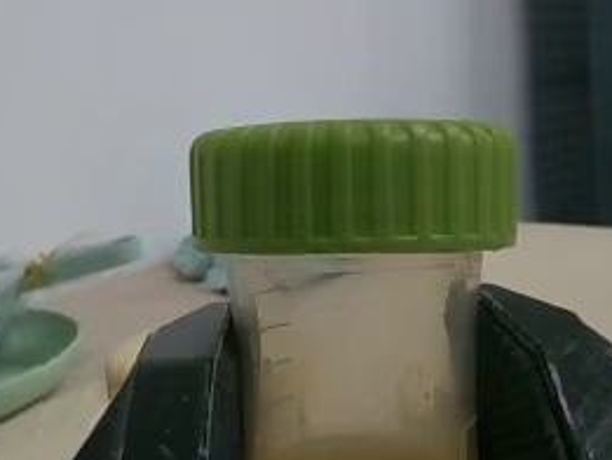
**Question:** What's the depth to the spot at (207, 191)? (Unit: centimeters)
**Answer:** 8.6 cm

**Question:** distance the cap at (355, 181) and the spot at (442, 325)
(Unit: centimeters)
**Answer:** 1.9 cm

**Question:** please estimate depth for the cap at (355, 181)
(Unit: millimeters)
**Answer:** 78 mm

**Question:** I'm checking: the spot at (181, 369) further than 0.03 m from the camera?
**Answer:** Yes

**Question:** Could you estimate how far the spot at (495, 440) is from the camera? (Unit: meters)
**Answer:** 0.087 m

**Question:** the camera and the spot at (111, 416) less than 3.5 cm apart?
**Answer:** No

